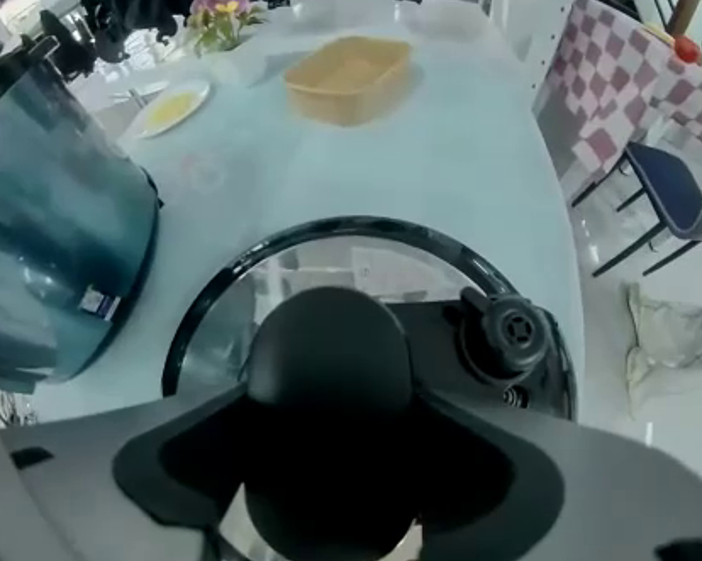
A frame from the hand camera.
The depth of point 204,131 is 278 millimeters.
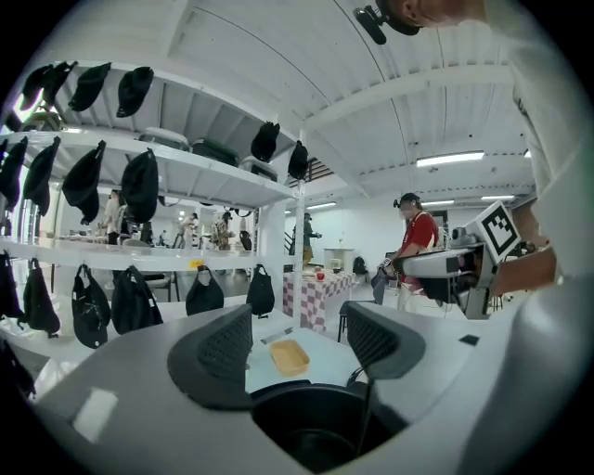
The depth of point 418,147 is 1829 millimeters.
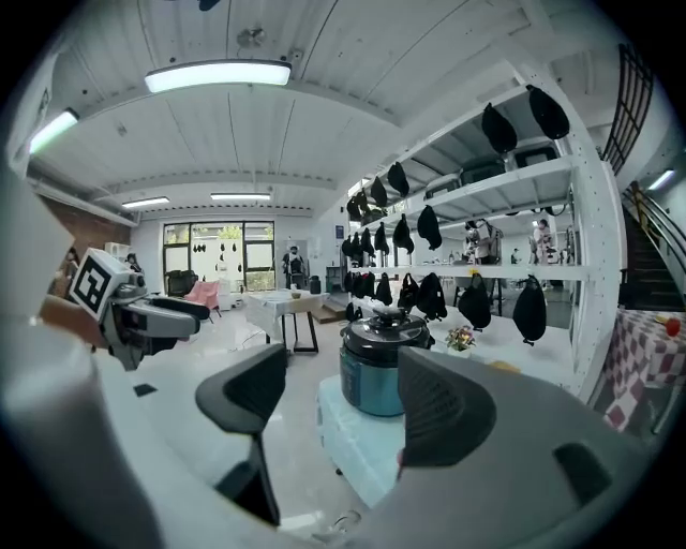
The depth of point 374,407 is 334 millimeters.
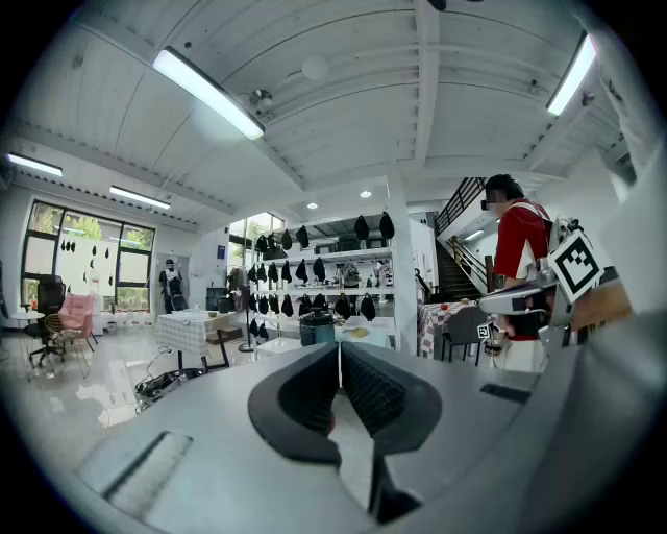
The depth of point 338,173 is 2410 millimeters.
